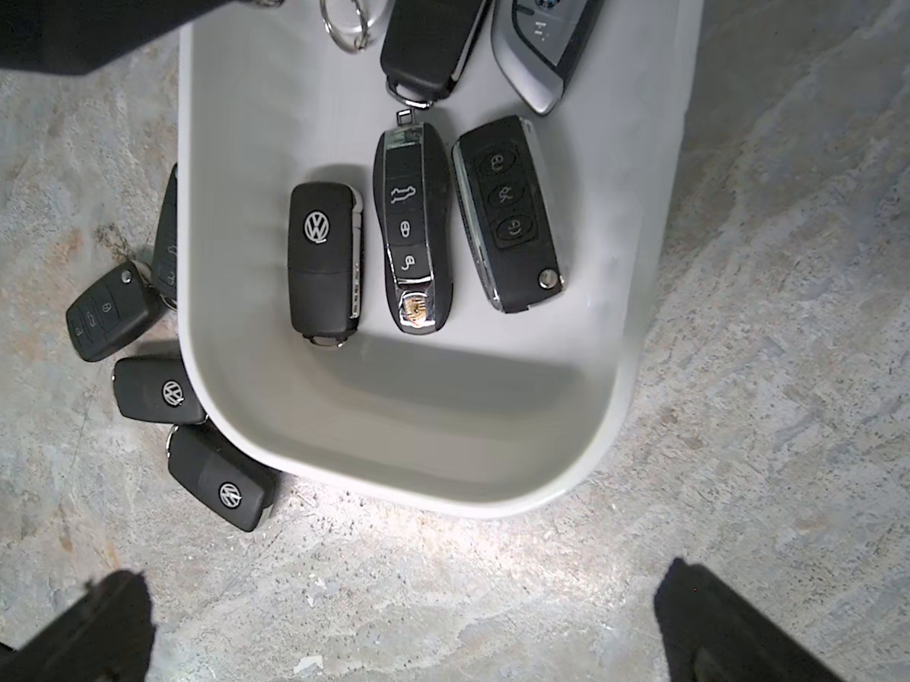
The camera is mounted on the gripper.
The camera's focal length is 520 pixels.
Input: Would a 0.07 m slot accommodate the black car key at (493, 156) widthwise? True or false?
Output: true
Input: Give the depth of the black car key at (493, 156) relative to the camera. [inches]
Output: ~7.8 in
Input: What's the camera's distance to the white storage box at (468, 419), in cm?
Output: ~23.0 cm
